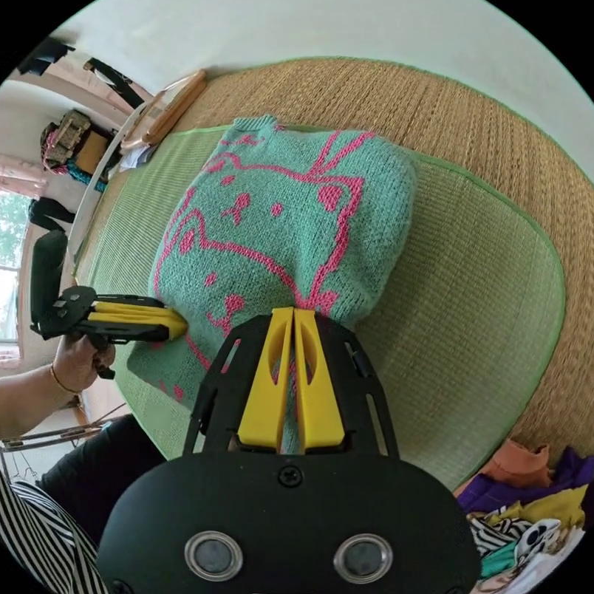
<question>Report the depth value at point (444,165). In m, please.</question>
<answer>0.206 m</answer>
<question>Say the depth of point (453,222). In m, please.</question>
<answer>0.197 m</answer>
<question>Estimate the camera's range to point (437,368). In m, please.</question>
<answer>0.189 m</answer>
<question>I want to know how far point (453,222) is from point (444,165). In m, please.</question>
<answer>0.090 m</answer>
